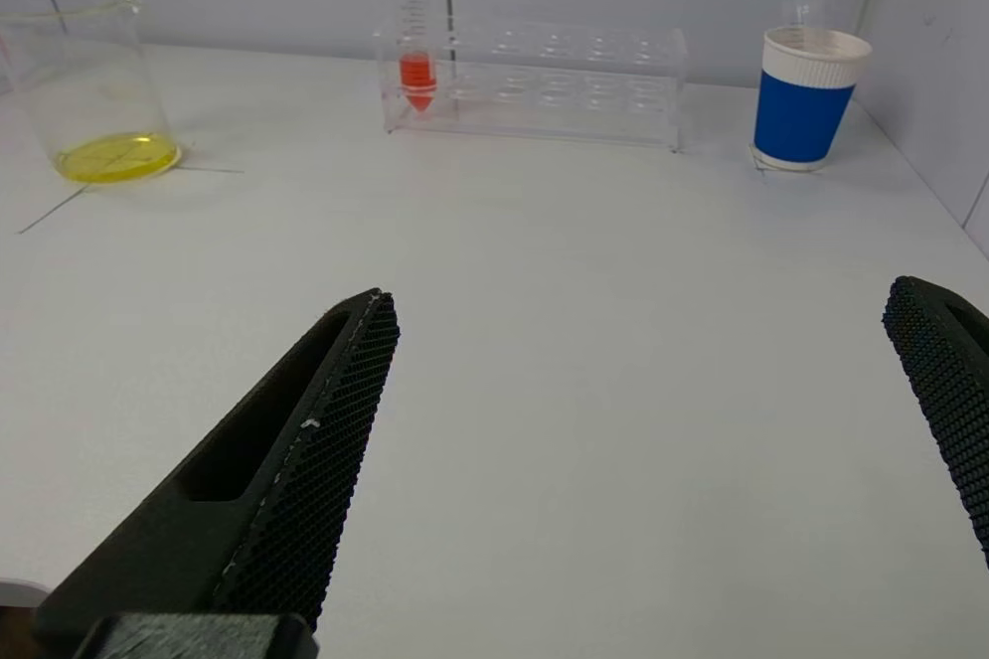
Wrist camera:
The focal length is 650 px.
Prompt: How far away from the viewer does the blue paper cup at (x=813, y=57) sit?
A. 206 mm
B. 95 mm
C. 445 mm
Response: C.

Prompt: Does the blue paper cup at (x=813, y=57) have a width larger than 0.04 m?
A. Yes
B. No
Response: A.

